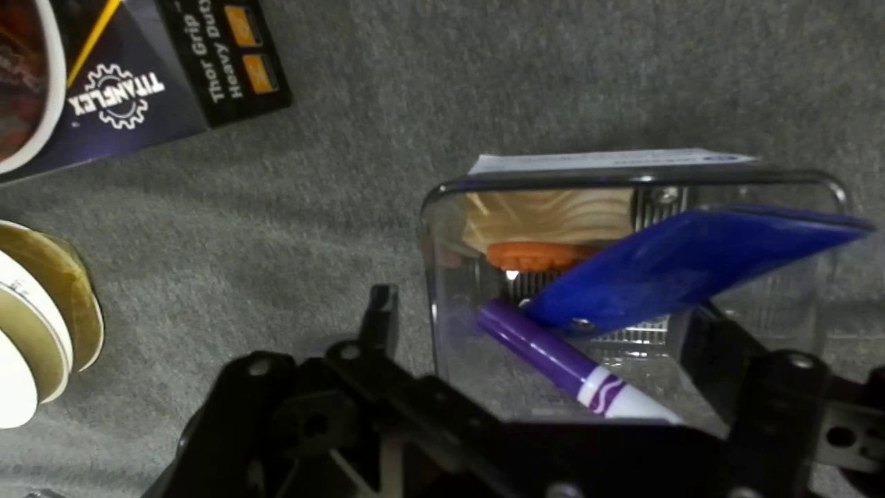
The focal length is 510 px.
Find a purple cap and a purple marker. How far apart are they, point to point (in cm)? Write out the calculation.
Purple cap: pixel (561, 362), depth ≈ 16.9 cm
Purple marker: pixel (612, 400), depth ≈ 16.1 cm
Offset in the image plane ≈ 1.8 cm
Depth offset = 16.9 − 16.1 = 0.8 cm
Distance = √(offset in the image plane² + depth offset²) = √(1.8² + 0.8²) = 2.0 cm
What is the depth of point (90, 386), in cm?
30.8
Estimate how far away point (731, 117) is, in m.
0.18
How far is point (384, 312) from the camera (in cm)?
13.7
